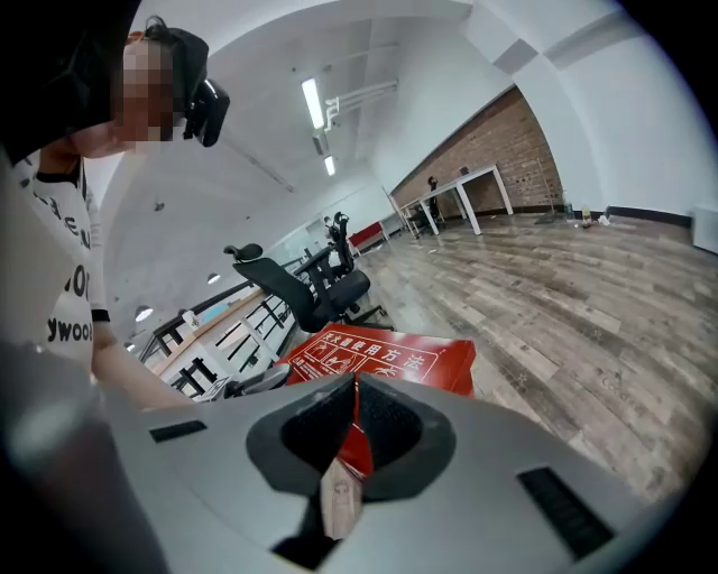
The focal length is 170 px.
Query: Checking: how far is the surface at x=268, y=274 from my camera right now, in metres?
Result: 1.104 m, roughly.
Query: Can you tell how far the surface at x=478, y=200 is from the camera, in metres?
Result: It's roughly 2.324 m from the lens.
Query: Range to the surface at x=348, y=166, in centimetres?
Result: Looks like 525.1 cm.
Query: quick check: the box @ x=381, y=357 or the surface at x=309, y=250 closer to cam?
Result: The box @ x=381, y=357 is nearer the lens.
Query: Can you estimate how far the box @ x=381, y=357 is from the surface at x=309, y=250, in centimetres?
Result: That's roughly 585.5 cm.
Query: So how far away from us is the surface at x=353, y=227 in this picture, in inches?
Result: It's 224.0 in away.
